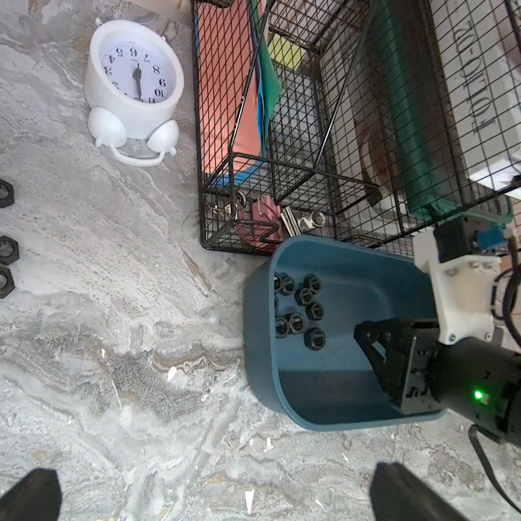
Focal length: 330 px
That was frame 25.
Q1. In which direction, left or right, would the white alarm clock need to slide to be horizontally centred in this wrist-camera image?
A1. right

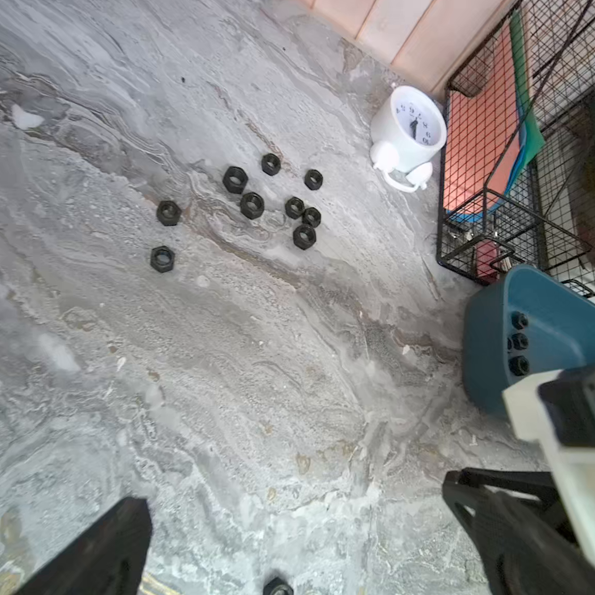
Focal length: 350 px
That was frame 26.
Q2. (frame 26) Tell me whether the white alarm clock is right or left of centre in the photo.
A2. right

